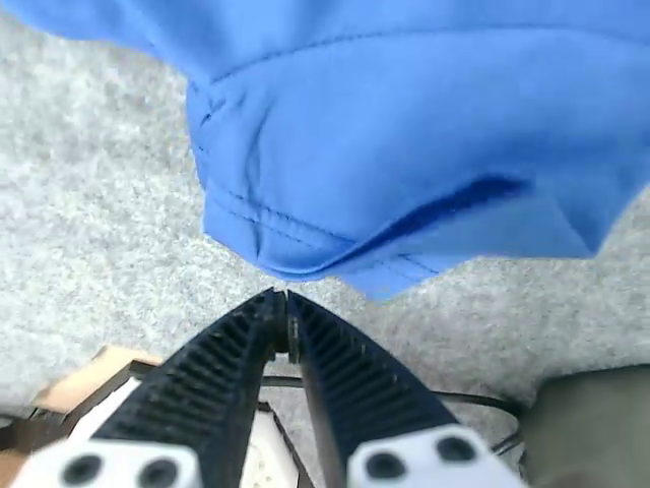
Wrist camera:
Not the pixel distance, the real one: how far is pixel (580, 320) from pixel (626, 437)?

4.3 centimeters

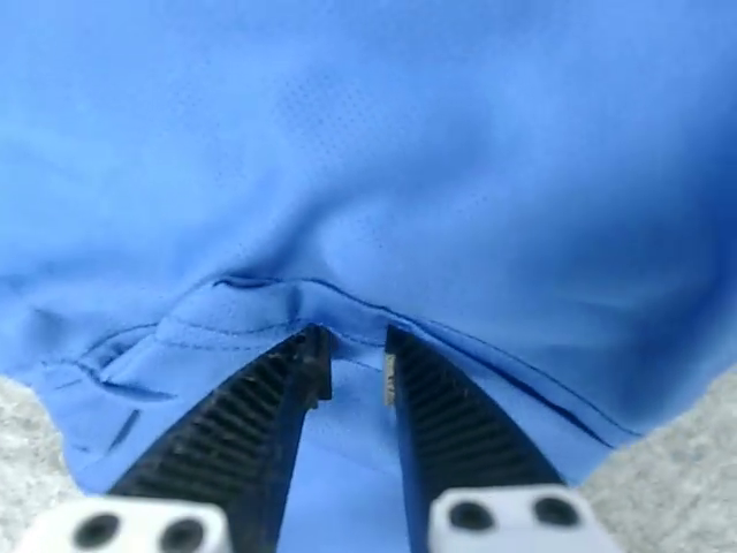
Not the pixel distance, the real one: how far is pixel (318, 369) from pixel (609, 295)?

6.8 centimeters

